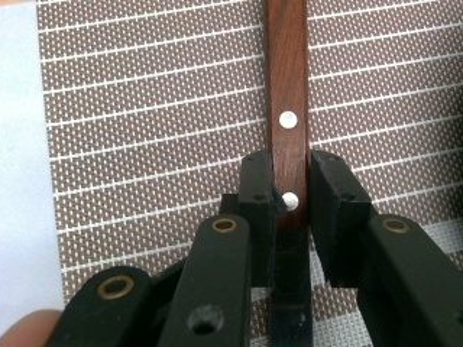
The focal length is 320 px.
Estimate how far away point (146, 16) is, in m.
0.123
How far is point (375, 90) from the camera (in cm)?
12.1
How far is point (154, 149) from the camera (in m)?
0.113
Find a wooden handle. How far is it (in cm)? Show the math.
Position in the image: (292, 148)
Edge pixels: (267, 115), (306, 115)
Span in pixels = 306 - 267 = 39 px
Real span ~ 1.2 cm
Distance = focal length * real span / span in pixels = 320 * 1.2 / 39 = 9.8 cm
